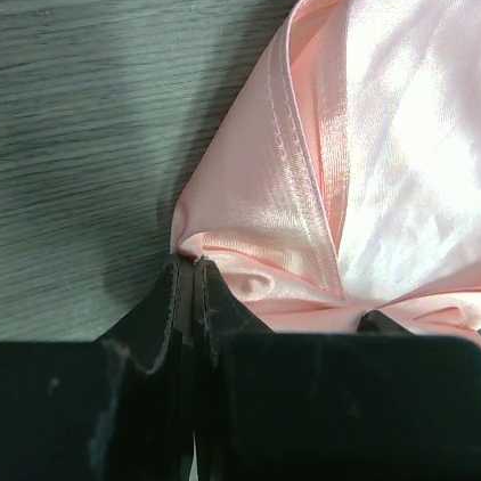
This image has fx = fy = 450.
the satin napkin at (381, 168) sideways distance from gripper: right 7.3cm
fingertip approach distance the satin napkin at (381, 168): 4.1cm
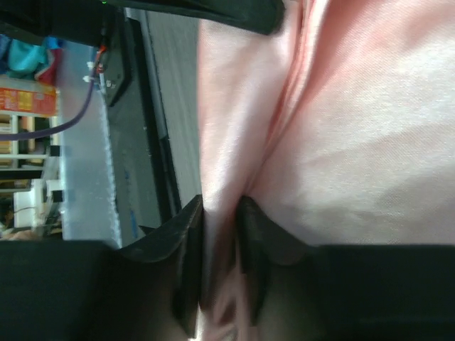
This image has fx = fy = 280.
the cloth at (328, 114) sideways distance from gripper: right 4.3cm
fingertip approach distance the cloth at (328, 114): 0.7cm
